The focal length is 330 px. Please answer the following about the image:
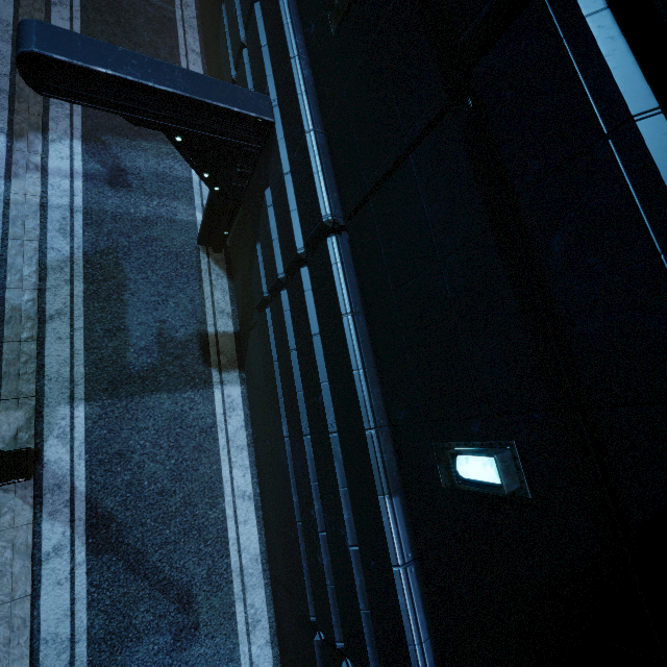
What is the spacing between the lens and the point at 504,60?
2402mm

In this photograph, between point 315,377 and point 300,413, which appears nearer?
point 315,377

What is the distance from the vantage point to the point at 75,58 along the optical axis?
466 centimetres

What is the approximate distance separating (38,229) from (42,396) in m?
4.07

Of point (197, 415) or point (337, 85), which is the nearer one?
point (337, 85)

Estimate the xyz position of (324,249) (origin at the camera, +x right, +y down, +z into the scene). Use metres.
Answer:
(-0.13, -1.20, 4.78)

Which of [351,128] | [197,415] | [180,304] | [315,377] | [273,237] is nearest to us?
[351,128]

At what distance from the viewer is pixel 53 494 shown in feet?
22.6

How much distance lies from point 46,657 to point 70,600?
863 mm

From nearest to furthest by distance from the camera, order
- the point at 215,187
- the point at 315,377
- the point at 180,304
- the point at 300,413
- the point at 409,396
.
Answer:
the point at 409,396
the point at 315,377
the point at 300,413
the point at 215,187
the point at 180,304

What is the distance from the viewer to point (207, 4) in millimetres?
11492

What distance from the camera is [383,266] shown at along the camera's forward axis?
401cm

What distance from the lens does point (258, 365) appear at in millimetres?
8297

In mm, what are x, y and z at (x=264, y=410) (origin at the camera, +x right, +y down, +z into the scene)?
(-1682, 1859, 8094)

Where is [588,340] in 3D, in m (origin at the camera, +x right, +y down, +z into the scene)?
(1.55, 0.04, 2.03)

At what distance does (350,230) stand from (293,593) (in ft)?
24.0

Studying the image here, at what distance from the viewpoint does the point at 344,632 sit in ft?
15.6

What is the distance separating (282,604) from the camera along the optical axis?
7.54m

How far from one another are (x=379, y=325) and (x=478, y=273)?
1456 mm

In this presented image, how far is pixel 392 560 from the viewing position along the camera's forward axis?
377cm

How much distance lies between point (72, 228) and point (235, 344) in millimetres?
4961

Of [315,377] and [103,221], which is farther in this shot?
[103,221]

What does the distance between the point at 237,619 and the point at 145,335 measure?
23.4 ft
